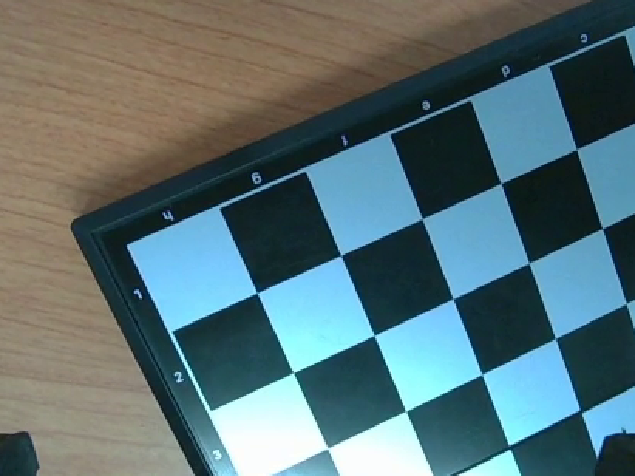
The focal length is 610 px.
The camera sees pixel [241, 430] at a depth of 0.21 metres.
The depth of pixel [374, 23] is 0.22 metres.
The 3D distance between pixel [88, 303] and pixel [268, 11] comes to 0.12 metres.
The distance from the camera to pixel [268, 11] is 0.21 metres.
